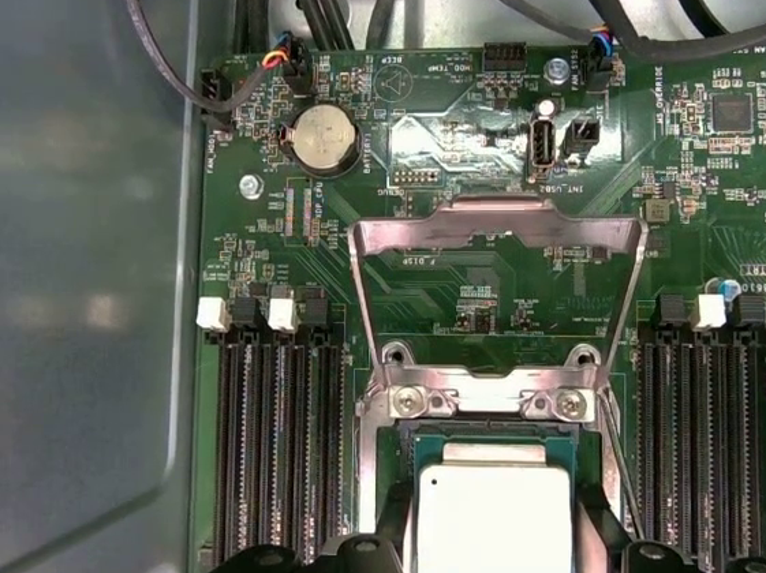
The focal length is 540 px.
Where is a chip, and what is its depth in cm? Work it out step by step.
Pixel: (732, 108)
Endpoints: (712, 113), (753, 113)
Size in pixels = 753 − 712 = 41 px
Actual size ≈ 1.2 cm
Depth = focal length × actual size ÷ size in pixels = 540 × 1.2 ÷ 41 = 15.8 cm
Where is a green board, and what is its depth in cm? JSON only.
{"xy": [699, 138], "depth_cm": 16.1}
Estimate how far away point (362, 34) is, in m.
0.19
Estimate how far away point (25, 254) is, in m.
0.11
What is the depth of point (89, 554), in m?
0.12
